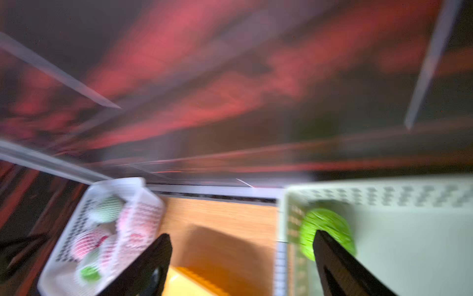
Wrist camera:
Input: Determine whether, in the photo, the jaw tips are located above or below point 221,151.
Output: Below
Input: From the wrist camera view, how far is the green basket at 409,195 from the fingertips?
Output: Approx. 0.209m
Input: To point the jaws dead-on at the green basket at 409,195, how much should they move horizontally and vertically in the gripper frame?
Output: 0.188m to the right / 0.039m down
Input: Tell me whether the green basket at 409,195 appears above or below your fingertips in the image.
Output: Above
